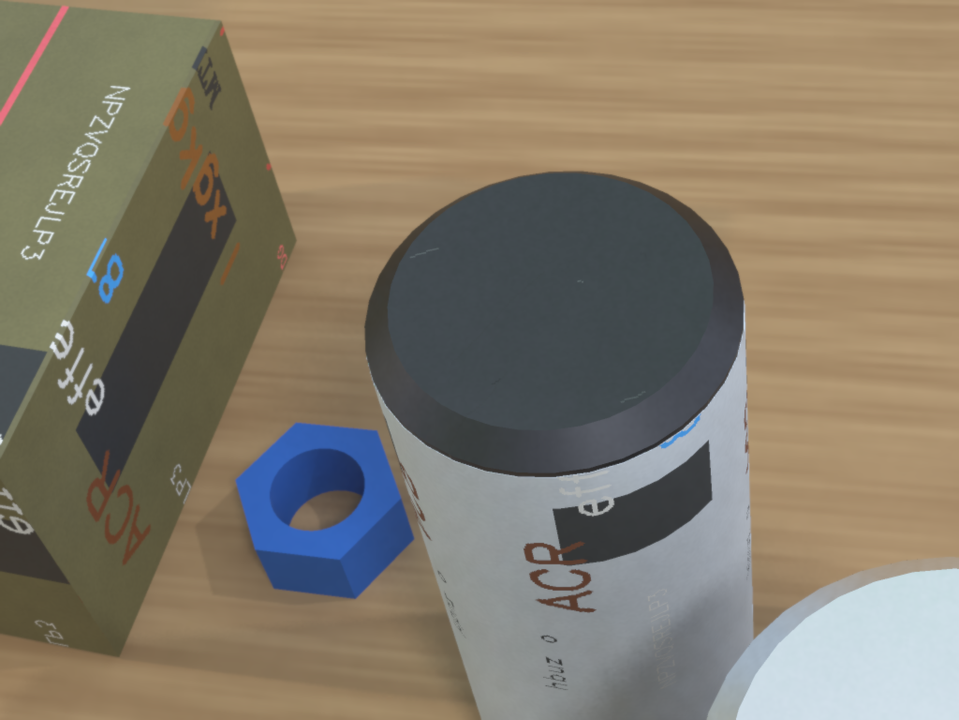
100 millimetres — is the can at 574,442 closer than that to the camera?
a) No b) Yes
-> a) No
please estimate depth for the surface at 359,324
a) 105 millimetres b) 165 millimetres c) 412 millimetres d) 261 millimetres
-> c) 412 millimetres
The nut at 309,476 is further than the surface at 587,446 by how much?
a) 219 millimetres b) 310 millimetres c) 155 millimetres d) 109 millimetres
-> c) 155 millimetres
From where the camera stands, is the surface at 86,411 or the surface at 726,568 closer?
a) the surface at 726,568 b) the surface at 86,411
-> a) the surface at 726,568
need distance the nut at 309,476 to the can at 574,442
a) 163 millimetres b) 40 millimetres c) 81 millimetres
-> a) 163 millimetres
